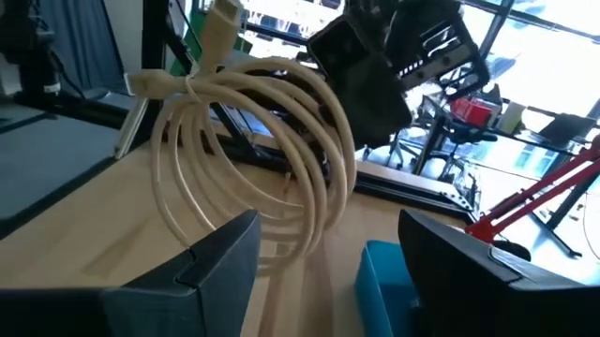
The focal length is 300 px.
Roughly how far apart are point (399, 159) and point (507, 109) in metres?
1.183

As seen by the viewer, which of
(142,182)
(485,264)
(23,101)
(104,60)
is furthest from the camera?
(104,60)

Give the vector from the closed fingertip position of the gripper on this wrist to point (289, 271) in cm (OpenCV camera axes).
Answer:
(-3.5, 12.7, 32.0)

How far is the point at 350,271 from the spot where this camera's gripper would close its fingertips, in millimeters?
384

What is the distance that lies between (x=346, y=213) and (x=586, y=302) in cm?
56.3

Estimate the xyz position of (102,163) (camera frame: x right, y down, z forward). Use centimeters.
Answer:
(-36.4, -1.0, 53.8)

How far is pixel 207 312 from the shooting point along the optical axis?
0.061 metres

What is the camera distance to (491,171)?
3.456 metres

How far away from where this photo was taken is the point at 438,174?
10.288 ft

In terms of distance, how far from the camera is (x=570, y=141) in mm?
2537

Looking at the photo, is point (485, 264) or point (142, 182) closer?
point (485, 264)

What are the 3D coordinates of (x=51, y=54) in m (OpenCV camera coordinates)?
(-0.520, -0.233, 0.612)

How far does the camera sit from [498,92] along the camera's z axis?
8.322 ft

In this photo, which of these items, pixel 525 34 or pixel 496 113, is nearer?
pixel 496 113

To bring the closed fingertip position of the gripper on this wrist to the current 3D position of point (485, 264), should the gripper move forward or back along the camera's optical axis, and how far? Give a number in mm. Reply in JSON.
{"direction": "back", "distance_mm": 43}

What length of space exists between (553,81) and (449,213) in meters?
3.514

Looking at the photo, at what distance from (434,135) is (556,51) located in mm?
1678

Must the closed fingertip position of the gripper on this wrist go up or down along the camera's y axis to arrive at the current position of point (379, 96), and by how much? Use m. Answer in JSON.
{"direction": "up", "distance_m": 0.072}

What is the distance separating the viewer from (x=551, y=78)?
3163 millimetres

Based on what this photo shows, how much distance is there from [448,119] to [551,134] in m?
0.902

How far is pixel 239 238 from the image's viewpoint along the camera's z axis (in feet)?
0.262

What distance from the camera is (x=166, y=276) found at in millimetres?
60

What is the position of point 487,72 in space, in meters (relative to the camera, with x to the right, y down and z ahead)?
(0.125, -0.066, 0.207)

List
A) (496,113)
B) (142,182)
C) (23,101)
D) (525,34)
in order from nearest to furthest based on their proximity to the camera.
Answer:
1. (142,182)
2. (23,101)
3. (496,113)
4. (525,34)

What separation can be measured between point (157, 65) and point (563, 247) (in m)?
3.531

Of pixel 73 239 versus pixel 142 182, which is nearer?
pixel 73 239

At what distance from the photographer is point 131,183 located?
512 millimetres
